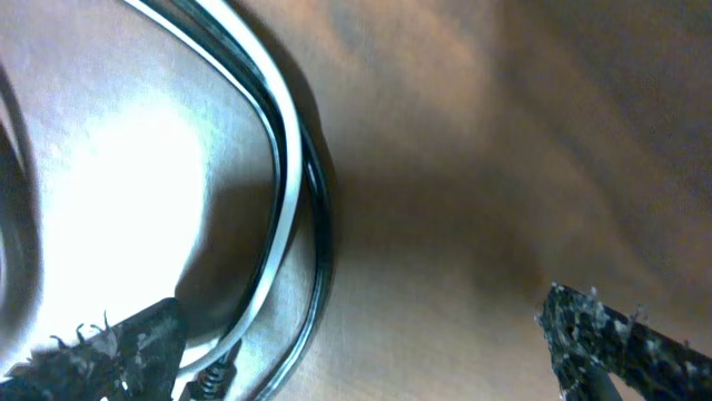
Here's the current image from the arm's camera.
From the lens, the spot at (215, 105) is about 82 millimetres away.
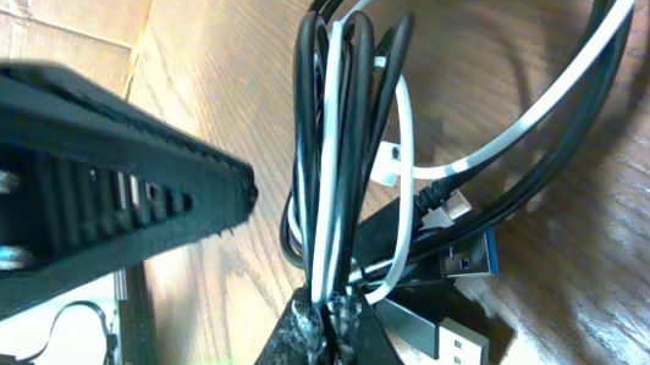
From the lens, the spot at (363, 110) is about 84 millimetres away.
